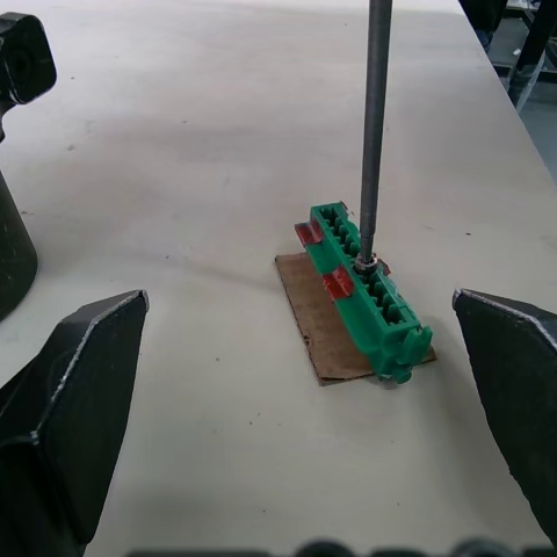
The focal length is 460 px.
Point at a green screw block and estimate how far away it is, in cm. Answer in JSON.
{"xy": [386, 331], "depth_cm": 8.8}
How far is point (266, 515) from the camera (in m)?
0.078
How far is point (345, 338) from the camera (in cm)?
10.2
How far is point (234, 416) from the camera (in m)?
0.091
